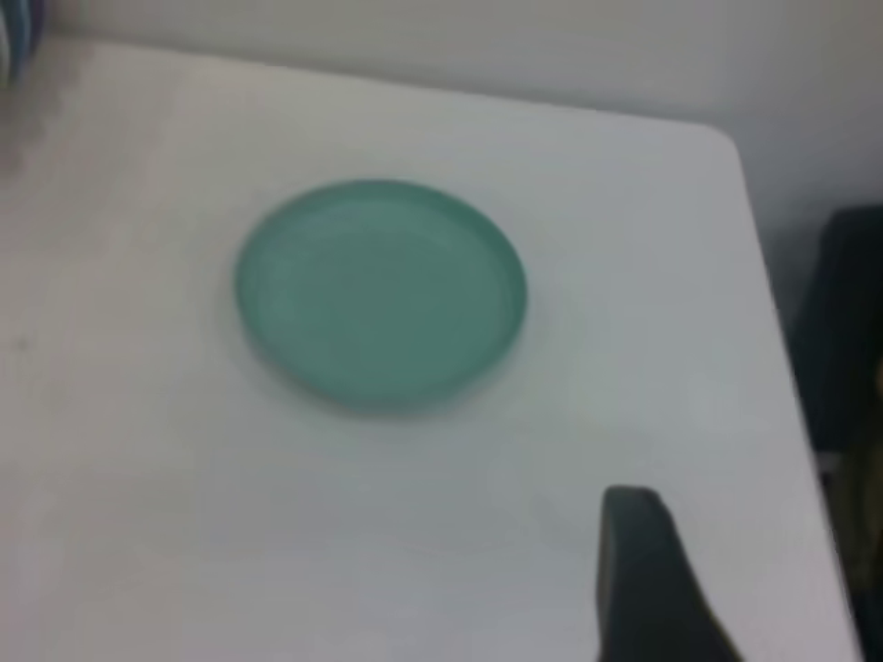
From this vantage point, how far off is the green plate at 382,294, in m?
The camera is 0.608 m from the green plate at 382,294.
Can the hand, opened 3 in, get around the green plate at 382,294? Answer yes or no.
No.
